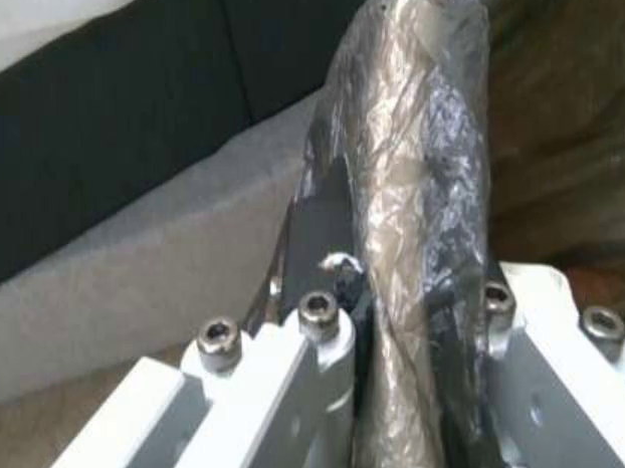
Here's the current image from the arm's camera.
In this image, the surface at (133,150) is behind the surface at (613,11) by roughly 0.156 meters.
The surface at (81,127) has a depth from the camera of 0.311 meters.
The z-distance from the camera to the surface at (556,30) is 0.189 meters.
The distance separating the surface at (81,127) and the surface at (271,207) is roughly 0.164 meters.
The estimated distance from the surface at (556,30) to the surface at (195,299) is 0.348 meters.
Along the camera's viewing axis, the surface at (271,207) is 0.426 meters out.
